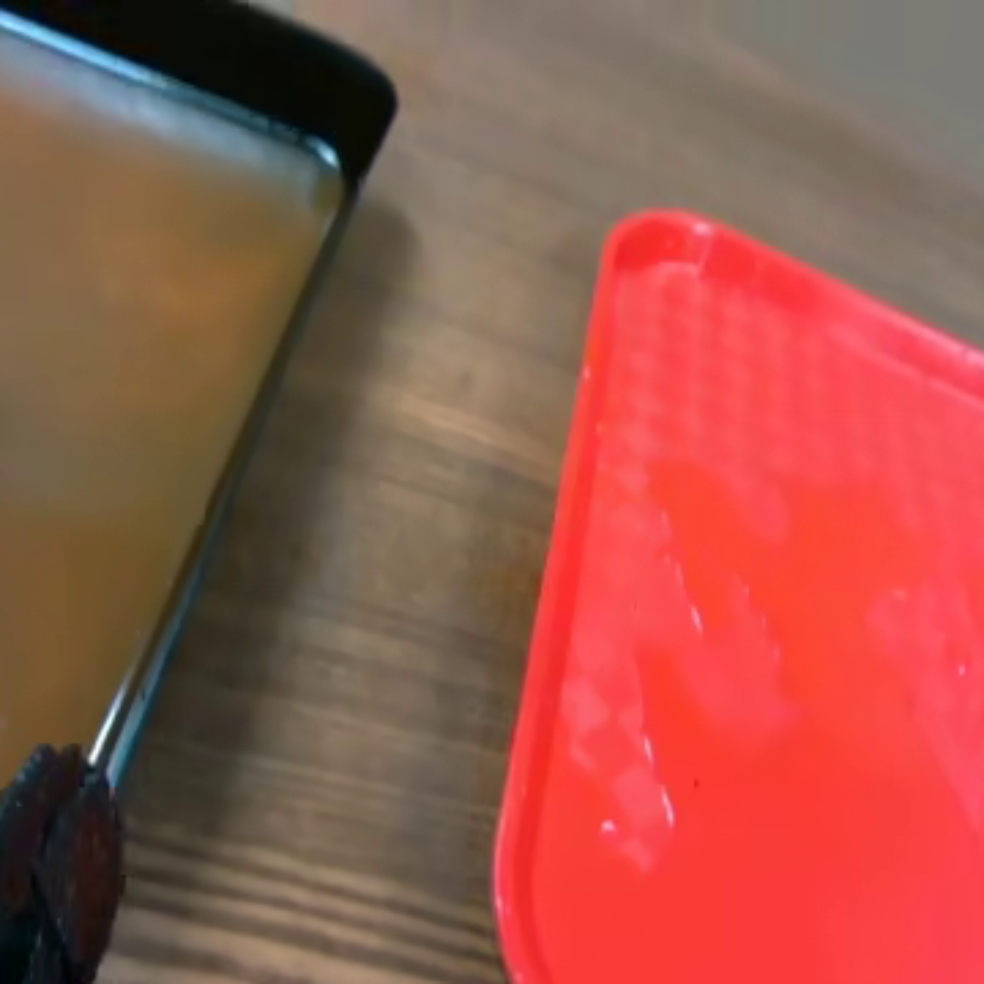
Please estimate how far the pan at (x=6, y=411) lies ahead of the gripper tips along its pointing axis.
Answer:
roughly 0.116 metres
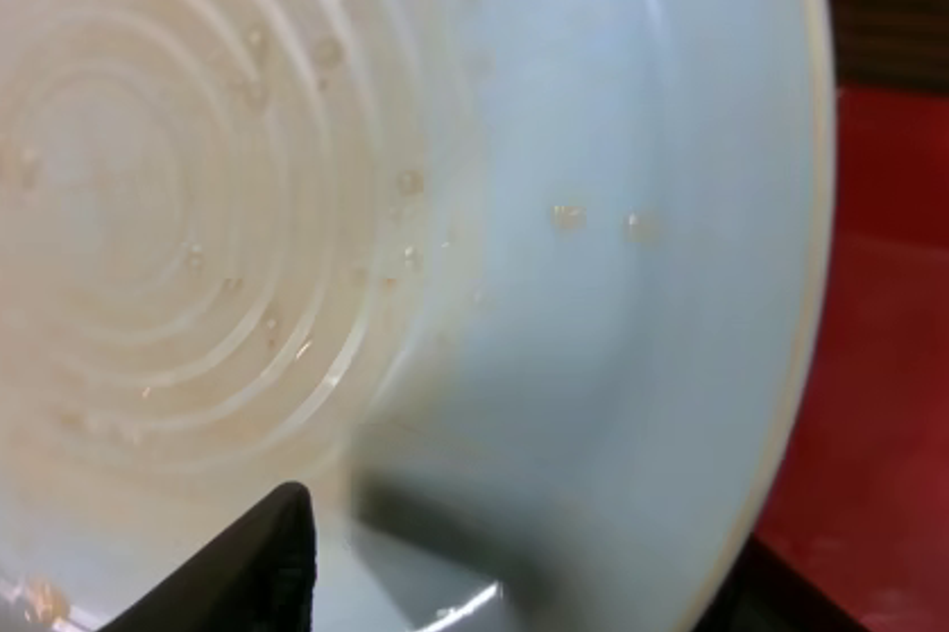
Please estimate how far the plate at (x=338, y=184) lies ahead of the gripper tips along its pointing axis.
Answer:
roughly 0.026 metres
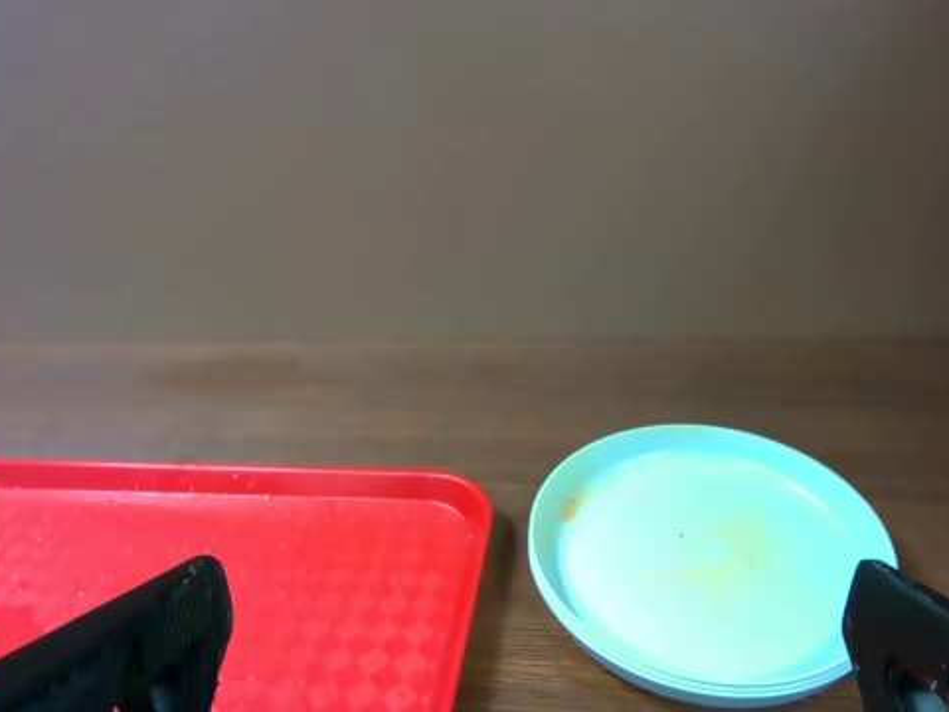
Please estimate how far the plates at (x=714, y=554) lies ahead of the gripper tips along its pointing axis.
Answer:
roughly 0.197 metres
